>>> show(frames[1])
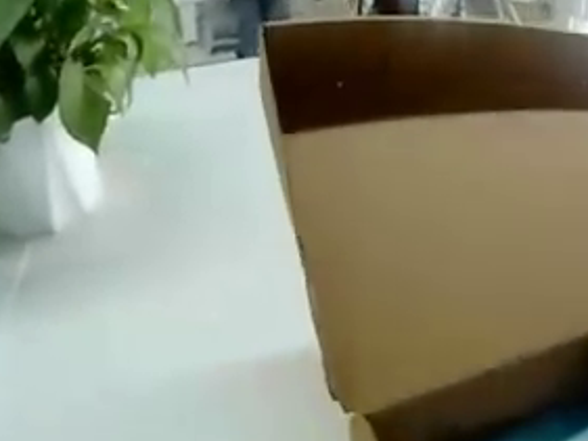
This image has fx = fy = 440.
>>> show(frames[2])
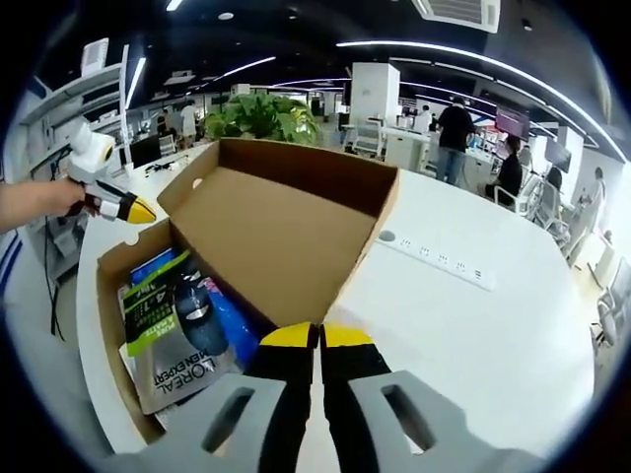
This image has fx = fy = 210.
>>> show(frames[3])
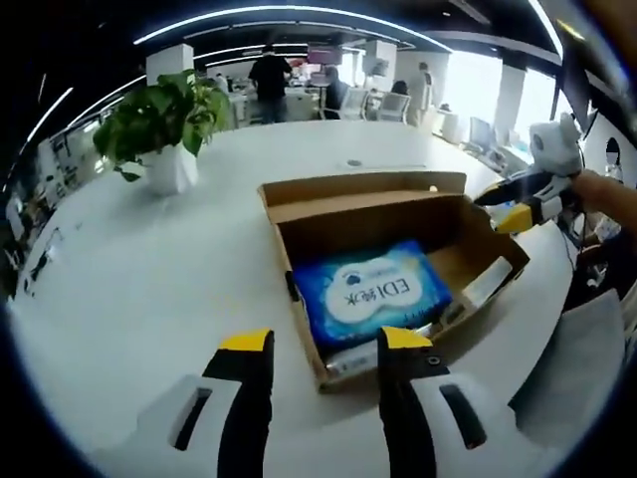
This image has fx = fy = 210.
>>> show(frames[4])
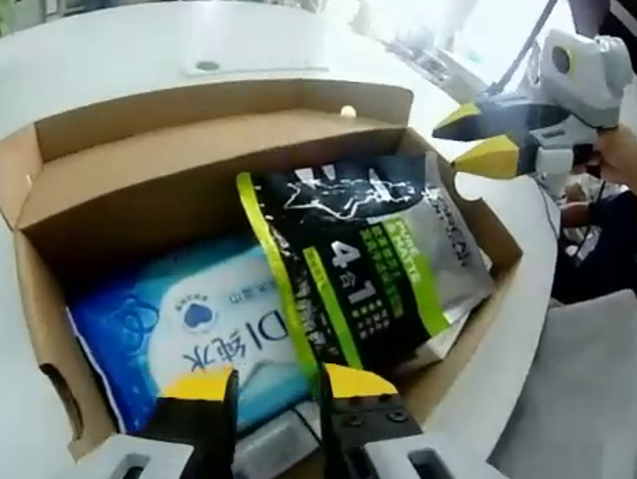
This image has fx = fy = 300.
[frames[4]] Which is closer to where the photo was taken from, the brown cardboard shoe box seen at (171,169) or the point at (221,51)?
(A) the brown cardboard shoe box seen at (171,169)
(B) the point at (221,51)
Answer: A
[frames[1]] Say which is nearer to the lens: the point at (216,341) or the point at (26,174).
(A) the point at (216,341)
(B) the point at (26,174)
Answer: A
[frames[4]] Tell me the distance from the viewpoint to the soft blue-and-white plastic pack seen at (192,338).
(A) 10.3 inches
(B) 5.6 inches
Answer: B
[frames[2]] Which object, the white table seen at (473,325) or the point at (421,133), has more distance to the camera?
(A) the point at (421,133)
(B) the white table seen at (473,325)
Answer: A
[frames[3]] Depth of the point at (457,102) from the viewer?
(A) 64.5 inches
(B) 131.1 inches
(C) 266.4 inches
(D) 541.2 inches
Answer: B
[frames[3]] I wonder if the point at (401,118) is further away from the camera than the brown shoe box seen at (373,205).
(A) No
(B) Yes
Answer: B
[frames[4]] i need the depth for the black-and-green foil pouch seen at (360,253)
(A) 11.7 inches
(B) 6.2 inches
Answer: B
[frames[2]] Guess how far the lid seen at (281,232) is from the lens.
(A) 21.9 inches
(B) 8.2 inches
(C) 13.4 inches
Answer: B
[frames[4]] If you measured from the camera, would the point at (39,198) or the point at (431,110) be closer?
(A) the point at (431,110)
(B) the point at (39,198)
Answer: B
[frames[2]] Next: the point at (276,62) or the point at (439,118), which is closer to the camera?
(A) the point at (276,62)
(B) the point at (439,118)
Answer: B
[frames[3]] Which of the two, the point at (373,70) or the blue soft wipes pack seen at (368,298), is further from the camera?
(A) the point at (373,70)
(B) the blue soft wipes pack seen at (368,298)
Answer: A
